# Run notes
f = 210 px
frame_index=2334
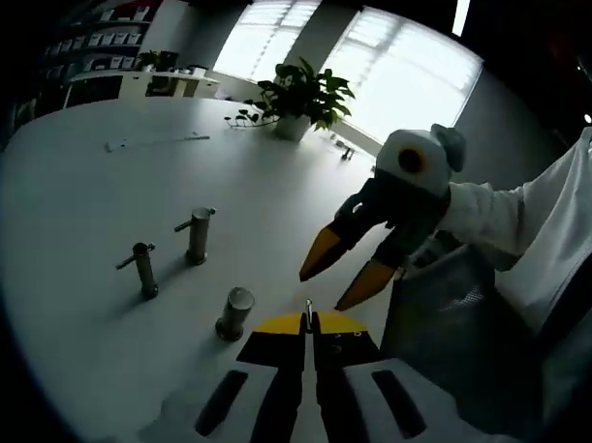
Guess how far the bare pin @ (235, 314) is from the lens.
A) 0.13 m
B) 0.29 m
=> A) 0.13 m
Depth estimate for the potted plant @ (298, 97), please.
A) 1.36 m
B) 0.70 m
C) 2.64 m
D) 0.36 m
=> B) 0.70 m
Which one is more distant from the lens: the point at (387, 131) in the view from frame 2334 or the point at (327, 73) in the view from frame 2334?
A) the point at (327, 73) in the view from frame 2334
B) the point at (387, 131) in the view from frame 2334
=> B) the point at (387, 131) in the view from frame 2334
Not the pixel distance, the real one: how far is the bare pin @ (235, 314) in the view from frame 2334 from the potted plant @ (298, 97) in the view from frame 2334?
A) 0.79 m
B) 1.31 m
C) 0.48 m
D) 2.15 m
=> A) 0.79 m
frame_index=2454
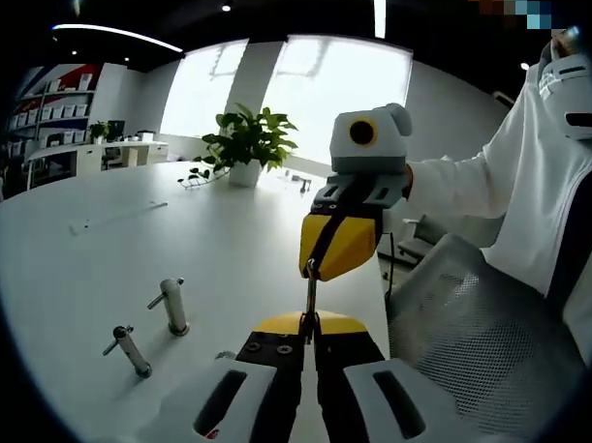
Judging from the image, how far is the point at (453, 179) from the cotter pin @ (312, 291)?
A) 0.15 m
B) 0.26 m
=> B) 0.26 m
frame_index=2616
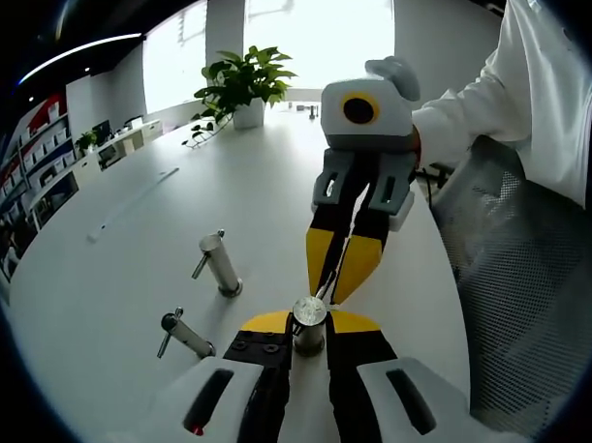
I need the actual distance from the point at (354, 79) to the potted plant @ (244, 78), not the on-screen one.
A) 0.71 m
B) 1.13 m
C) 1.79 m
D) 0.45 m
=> A) 0.71 m
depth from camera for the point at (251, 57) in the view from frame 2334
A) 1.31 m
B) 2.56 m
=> B) 2.56 m
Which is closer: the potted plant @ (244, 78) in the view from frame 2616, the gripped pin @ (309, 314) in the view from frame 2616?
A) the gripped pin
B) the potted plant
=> A) the gripped pin
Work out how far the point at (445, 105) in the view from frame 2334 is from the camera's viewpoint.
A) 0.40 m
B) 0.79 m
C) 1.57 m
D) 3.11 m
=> C) 1.57 m
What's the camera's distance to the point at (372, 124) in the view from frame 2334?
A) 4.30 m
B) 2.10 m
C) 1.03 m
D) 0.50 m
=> B) 2.10 m
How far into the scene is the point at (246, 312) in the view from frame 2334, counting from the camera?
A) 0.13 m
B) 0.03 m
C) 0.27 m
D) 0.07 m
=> A) 0.13 m
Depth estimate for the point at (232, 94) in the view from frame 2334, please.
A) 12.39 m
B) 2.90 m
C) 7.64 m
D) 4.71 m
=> B) 2.90 m
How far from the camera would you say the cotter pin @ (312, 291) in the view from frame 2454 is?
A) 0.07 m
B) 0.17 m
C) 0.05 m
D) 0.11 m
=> D) 0.11 m
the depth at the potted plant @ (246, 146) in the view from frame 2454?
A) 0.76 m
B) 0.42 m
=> A) 0.76 m
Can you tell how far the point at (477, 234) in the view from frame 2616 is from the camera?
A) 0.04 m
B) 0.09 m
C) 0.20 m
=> C) 0.20 m
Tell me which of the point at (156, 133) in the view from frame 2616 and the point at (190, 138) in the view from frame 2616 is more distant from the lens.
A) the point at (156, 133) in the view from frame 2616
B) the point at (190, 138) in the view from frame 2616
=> A) the point at (156, 133) in the view from frame 2616
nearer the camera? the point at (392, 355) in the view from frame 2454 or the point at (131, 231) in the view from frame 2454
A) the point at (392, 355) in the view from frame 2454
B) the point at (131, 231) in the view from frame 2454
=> A) the point at (392, 355) in the view from frame 2454
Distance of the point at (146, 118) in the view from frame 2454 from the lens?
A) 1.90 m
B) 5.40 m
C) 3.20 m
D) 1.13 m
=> C) 3.20 m
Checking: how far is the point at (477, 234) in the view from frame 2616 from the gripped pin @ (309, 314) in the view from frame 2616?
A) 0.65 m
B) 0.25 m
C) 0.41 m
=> B) 0.25 m
